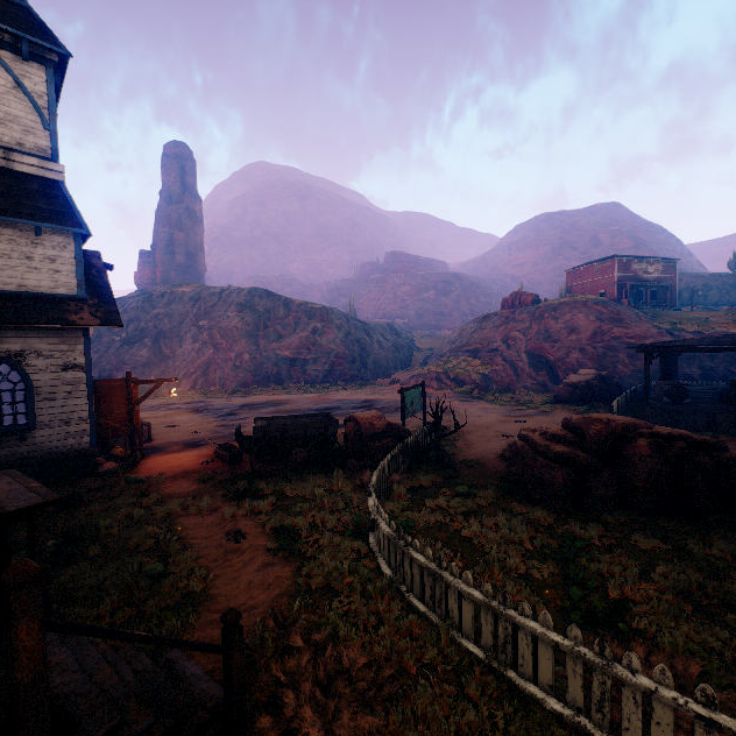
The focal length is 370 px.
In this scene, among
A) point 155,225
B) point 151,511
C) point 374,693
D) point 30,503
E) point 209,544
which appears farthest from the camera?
point 155,225

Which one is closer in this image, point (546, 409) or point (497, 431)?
point (497, 431)

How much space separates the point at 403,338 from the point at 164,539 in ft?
170

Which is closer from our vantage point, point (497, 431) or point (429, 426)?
point (429, 426)

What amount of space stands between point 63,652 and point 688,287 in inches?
3182

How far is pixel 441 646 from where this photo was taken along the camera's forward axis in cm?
481

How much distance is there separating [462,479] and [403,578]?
5477mm

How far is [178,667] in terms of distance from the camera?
4389 millimetres

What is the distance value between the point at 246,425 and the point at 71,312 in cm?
1036

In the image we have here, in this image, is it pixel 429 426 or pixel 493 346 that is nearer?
pixel 429 426

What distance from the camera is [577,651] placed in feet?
12.1

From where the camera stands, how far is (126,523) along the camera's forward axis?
865 centimetres

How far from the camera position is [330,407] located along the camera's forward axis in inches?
1028

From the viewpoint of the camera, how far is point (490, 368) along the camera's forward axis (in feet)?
110

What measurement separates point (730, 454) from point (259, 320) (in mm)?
43735

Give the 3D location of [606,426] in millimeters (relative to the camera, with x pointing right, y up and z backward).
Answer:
(5761, -1417, -9039)

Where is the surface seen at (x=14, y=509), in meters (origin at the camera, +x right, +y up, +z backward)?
(-3.46, -1.38, -3.64)

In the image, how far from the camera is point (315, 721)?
3.49 meters

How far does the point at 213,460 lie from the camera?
1371 centimetres

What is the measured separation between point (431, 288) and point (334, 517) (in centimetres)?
7060

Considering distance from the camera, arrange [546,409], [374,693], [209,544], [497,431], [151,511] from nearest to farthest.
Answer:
1. [374,693]
2. [209,544]
3. [151,511]
4. [497,431]
5. [546,409]

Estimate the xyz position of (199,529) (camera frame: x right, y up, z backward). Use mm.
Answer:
(-3779, -3616, -8369)

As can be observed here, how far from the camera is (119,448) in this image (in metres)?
13.4
